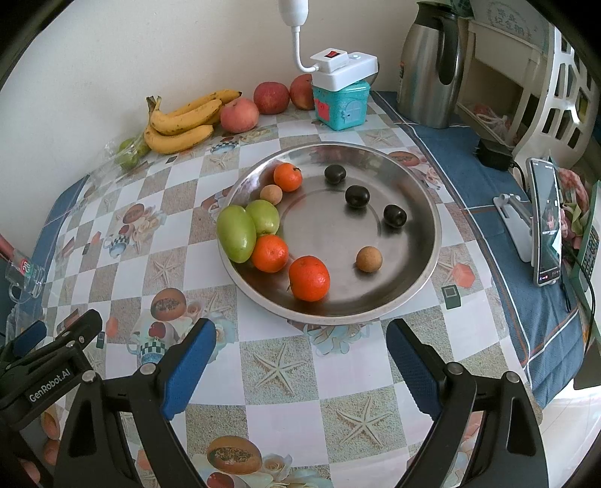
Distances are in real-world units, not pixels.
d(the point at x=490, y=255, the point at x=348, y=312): 20.0 centimetres.
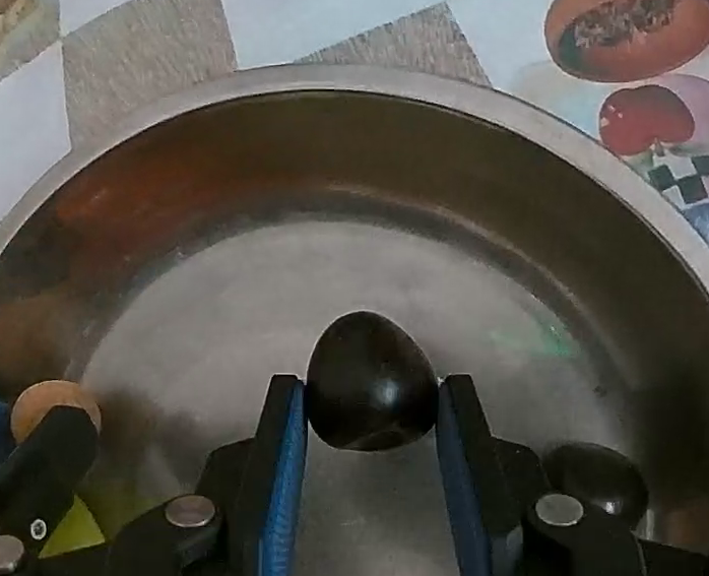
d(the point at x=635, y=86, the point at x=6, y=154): 21.3 centimetres.
